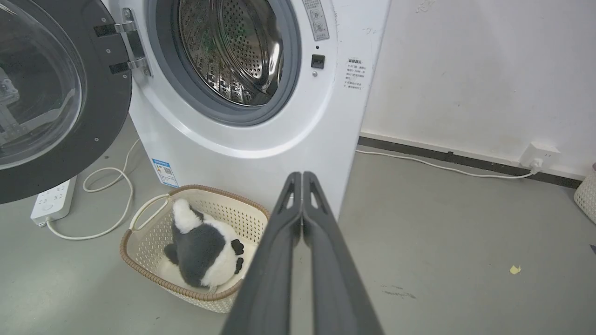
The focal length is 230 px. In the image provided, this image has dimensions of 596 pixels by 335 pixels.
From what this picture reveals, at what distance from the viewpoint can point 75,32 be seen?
15.42 inches

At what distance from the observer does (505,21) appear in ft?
2.143

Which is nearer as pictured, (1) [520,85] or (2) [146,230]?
(2) [146,230]

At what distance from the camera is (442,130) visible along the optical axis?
0.910 meters

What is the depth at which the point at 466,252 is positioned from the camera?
65.2cm

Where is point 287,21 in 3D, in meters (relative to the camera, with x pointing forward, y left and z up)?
(0.375, 0.015, 0.237)

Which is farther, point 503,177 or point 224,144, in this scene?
point 503,177

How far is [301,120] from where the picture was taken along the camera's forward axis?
47.7 centimetres

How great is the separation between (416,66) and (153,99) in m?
0.838

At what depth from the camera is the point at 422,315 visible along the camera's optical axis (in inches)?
20.65

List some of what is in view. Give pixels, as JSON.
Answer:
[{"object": "white cable", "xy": [131, 193]}]

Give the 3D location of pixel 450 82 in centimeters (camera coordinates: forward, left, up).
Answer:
(80.0, -54.3, 29.3)

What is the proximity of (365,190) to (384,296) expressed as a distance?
375 millimetres

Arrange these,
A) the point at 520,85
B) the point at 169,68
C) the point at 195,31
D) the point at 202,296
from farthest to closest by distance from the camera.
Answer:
the point at 520,85
the point at 195,31
the point at 169,68
the point at 202,296

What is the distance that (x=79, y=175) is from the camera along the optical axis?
33.68 inches

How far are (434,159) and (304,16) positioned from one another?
0.884 meters

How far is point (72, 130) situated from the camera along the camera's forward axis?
1.473 ft

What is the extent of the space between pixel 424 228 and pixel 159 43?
87.0 centimetres
